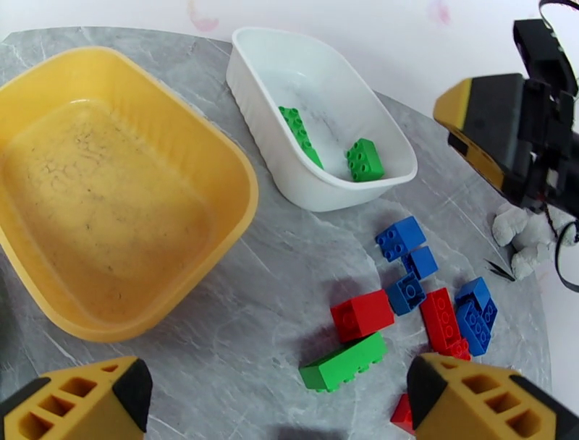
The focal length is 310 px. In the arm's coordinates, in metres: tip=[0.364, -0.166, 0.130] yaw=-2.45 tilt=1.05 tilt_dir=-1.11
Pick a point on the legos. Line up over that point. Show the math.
Legos: at (362, 315)
Spot straight below the gripper: (214, 379)
Error right in the picture ≈ 0.105 m
Error up in the picture ≈ 0.051 m
Picture right, in the arm's axes = (cos(yaw), sin(yaw)) = (cos(-2.45), sin(-2.45)) = (-0.770, -0.638)
Picture up, in the arm's axes = (-sin(yaw), cos(yaw)) = (0.638, -0.770)
Move = error right × picture right + error up × picture up = 0.105 × (-0.770, -0.638) + 0.051 × (0.638, -0.770) = (-0.048, -0.106) m
Goal = tip + move = (0.364, -0.166) + (-0.048, -0.106) = (0.316, -0.272) m
Length of the move = √((-0.048)² + (-0.106)²) = 0.116 m
Lined up already (within 0.02 m)? 0.116 ≥ 0.02, so no
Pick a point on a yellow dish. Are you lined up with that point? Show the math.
Yellow dish: at (108, 181)
Spot straight below the gripper: (214, 379)
Error right in the picture ≈ -0.107 m
Error up in the picture ≈ 0.139 m
Picture right, in the arm's axes = (cos(yaw), sin(yaw)) = (cos(-2.45), sin(-2.45)) = (-0.770, -0.638)
Picture up, in the arm's axes = (-sin(yaw), cos(yaw)) = (0.638, -0.770)
Move = error right × picture right + error up × picture up = -0.107 × (-0.770, -0.638) + 0.139 × (0.638, -0.770) = (0.171, -0.039) m
Goal = tip + move = (0.364, -0.166) + (0.171, -0.039) = (0.535, -0.205) m
Length of the move = √(0.171² + (-0.039)²) = 0.175 m
Lined up (within 0.02 m)? 0.175 ≥ 0.02, so no
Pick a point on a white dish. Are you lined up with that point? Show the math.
White dish: at (326, 94)
Spot straight below the gripper: (214, 379)
Error right in the picture ≈ 0.109 m
Error up in the picture ≈ 0.351 m
Picture right, in the arm's axes = (cos(yaw), sin(yaw)) = (cos(-2.45), sin(-2.45)) = (-0.770, -0.638)
Picture up, in the arm's axes = (-sin(yaw), cos(yaw)) = (0.638, -0.770)
Move = error right × picture right + error up × picture up = 0.109 × (-0.770, -0.638) + 0.351 × (0.638, -0.770) = (0.140, -0.340) m
Goal = tip + move = (0.364, -0.166) + (0.140, -0.340) = (0.504, -0.506) m
Length of the move = √(0.140² + (-0.340)²) = 0.368 m
Lined up (within 0.02 m)? 0.368 ≥ 0.02, so no
